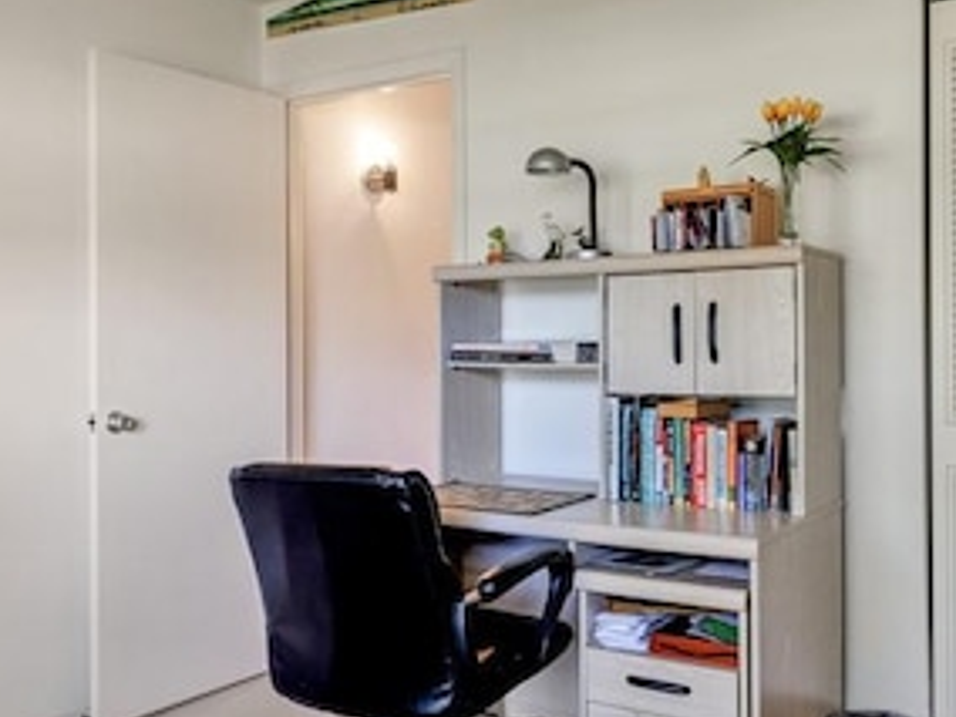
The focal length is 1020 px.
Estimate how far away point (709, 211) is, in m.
2.658
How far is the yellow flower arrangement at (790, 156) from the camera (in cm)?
262.9
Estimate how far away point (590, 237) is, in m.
2.998
